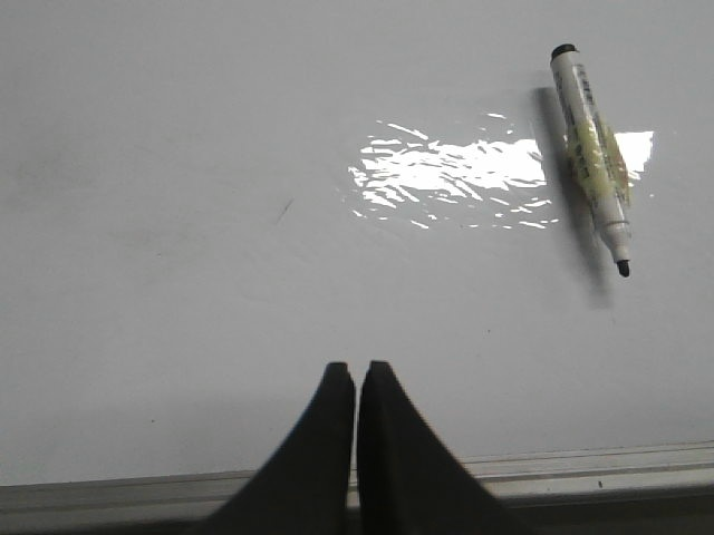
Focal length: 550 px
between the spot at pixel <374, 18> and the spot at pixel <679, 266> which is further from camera spot at pixel <374, 18>
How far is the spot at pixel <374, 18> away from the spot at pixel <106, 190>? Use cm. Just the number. 18
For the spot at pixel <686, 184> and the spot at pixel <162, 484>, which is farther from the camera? spot at pixel <686, 184>
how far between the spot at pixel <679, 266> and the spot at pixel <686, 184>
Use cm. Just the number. 5
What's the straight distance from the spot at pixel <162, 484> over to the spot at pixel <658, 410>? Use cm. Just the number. 22
